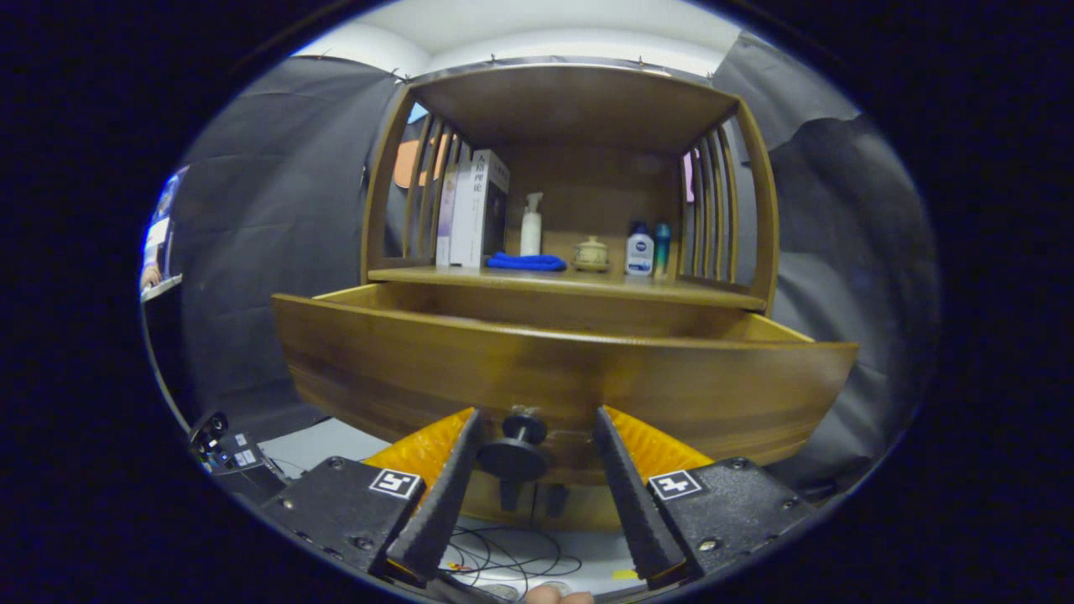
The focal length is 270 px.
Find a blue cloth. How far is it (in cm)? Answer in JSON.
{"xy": [523, 262], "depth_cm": 48.8}
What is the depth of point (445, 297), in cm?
43.2
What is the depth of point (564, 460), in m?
0.156
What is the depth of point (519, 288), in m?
0.290
